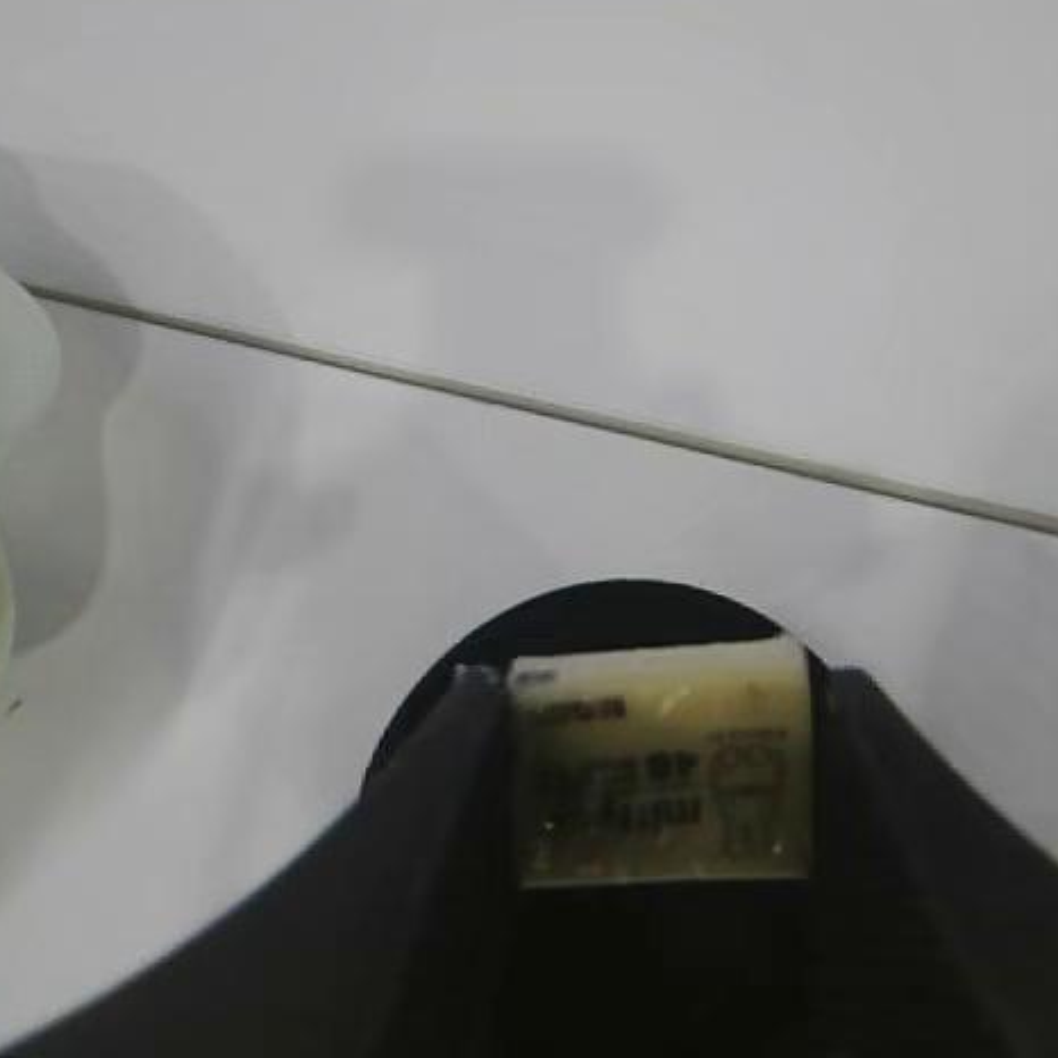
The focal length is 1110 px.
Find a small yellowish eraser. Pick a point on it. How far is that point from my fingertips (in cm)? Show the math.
Where the fingertips would meet: at (656, 705), depth ≈ 12.1 cm
Small yellowish eraser: at (666, 757), depth ≈ 11.3 cm
Forward = object depth − fingertip depth = 11.3 − 12.1 = -0.8 cm
Right of the fingertips ≈ 0.1 cm
Down from the fingertips ≈ 0.3 cm
Total distance = √(forward² + right² + down²) = √((-0.8)² + 0.1² + 0.3²) = 0.9 cm
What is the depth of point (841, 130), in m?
0.348
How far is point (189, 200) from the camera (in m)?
0.343
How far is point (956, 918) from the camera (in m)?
0.073
